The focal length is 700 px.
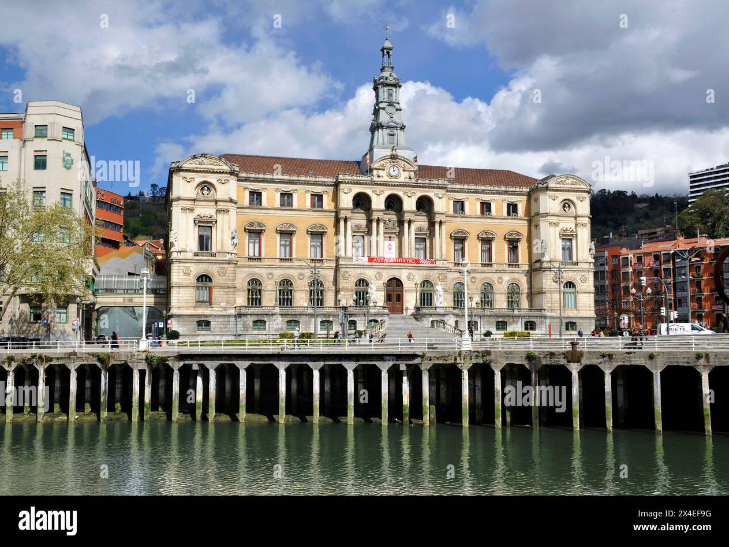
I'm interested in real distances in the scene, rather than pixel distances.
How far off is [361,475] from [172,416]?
65.3 ft

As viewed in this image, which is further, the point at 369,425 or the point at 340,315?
the point at 340,315

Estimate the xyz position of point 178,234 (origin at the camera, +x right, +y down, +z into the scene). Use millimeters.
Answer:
(-21013, -4355, 79009)

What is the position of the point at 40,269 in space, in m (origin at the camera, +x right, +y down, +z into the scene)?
(-26.77, -0.33, 57.85)

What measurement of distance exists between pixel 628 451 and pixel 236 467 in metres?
20.8

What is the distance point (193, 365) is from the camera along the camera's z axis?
49536 millimetres

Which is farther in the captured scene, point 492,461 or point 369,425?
point 369,425

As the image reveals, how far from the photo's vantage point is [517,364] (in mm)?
46871

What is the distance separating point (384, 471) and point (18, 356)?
29.7m

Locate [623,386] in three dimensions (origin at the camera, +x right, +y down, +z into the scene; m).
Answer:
(16.51, 7.22, 44.74)

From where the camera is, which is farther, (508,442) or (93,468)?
(508,442)

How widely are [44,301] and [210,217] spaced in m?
22.0

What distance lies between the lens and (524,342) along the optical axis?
47.4 meters

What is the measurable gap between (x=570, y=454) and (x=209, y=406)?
25.1 meters

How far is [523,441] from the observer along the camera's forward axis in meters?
41.7

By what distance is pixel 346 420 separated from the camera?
159ft

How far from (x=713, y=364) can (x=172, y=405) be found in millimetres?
34827

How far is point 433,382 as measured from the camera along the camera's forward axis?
162 feet

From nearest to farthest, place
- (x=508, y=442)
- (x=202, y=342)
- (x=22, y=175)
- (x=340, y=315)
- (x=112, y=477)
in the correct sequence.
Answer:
(x=112, y=477), (x=508, y=442), (x=202, y=342), (x=22, y=175), (x=340, y=315)

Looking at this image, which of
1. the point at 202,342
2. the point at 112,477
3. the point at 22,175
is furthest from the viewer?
the point at 22,175

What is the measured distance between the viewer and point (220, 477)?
3288cm

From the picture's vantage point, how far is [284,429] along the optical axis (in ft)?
151

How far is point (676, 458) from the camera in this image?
118 ft
